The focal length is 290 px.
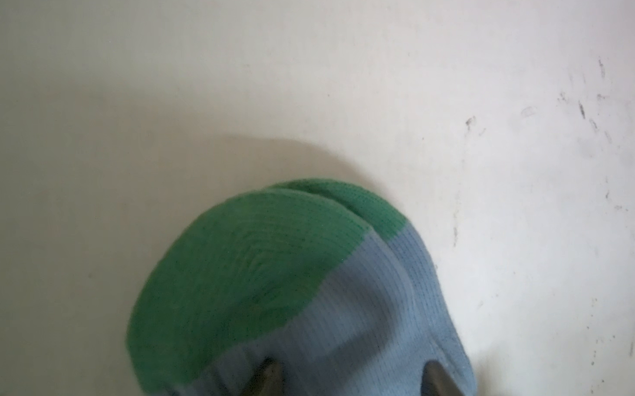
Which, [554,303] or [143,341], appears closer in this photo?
[143,341]

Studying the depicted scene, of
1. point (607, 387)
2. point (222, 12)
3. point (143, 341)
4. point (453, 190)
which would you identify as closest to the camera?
point (143, 341)

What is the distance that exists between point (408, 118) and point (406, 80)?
15mm

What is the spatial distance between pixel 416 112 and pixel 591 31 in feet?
0.499

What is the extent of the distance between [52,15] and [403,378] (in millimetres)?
151

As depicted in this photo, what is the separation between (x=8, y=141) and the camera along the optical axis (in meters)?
0.085

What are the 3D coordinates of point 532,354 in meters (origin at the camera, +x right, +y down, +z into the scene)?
(0.113, 0.077, 0.136)

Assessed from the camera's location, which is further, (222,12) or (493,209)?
(493,209)

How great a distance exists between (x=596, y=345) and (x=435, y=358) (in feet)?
0.421

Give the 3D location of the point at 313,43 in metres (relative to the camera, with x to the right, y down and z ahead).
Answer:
(-0.001, -0.053, 0.110)

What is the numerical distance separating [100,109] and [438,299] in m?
0.130

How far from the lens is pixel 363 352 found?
9.6 centimetres

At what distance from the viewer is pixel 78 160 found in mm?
89

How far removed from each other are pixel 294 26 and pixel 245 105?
3.3 cm

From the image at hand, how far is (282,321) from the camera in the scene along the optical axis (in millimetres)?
87

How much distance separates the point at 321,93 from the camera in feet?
0.361

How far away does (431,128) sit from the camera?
12.4cm

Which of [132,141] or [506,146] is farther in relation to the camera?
[506,146]

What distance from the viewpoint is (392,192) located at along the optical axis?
0.117 m

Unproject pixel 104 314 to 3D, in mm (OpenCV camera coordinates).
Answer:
(-59, 31, 89)

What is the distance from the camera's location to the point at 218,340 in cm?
8.3

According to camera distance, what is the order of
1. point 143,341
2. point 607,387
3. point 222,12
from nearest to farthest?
point 143,341 → point 222,12 → point 607,387

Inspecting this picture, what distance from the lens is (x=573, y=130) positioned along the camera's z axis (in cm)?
15.6
